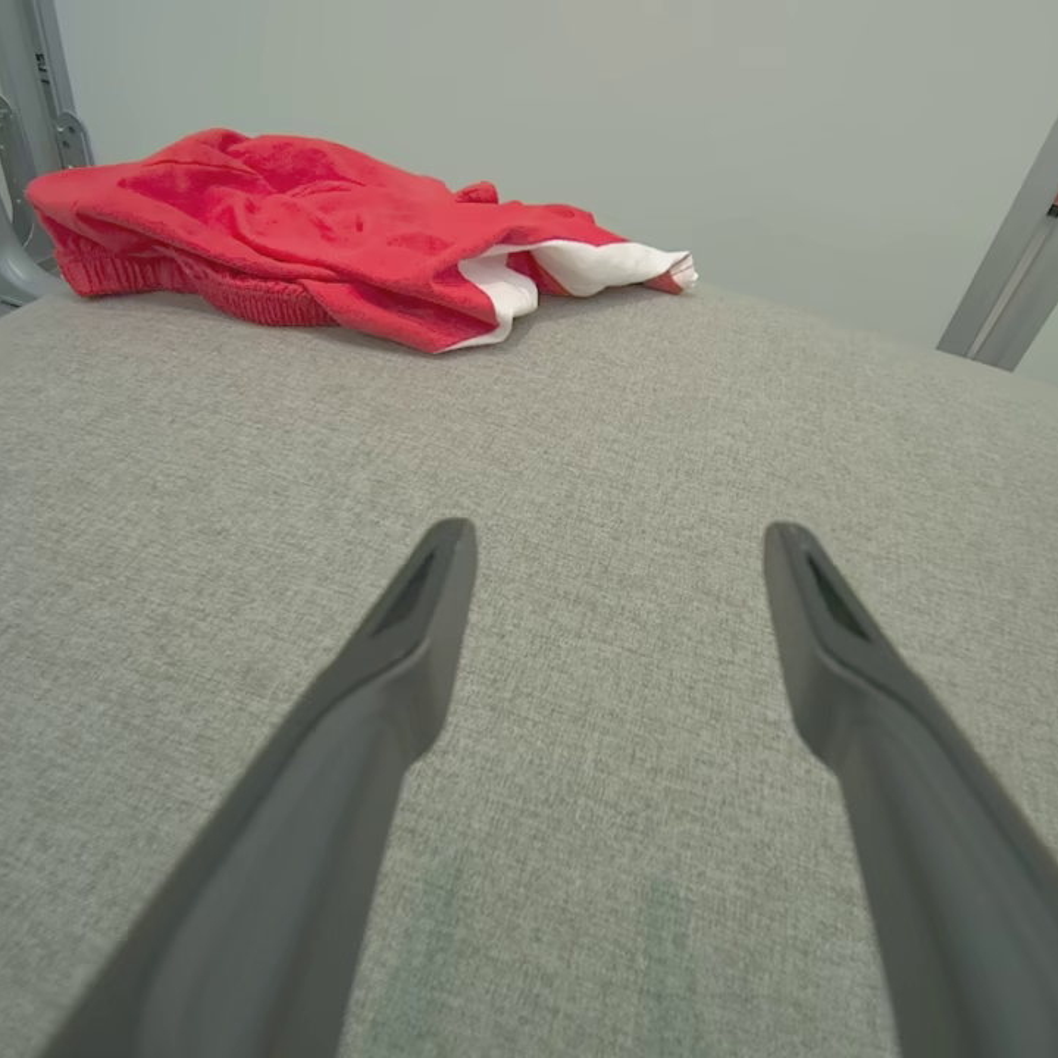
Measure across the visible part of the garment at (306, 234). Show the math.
Physical size ≈ 25.5 cm
Endpoints: (29, 190), (618, 285)
Size in pixels = √((618 − 29)² + (285 − 190)²) = 597 px
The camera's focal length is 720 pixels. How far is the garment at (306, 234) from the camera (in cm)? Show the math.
Depth = focal length × physical size / size in pixels = 720 × 25.5 / 597 = 30.8 cm
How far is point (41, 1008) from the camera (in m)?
0.128
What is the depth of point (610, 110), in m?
0.655
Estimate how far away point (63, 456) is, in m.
0.224
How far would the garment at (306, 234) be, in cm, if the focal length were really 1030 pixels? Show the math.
Depth = focal length × physical size / size in pixels = 1030 × 25.5 / 597 = 44.0 cm
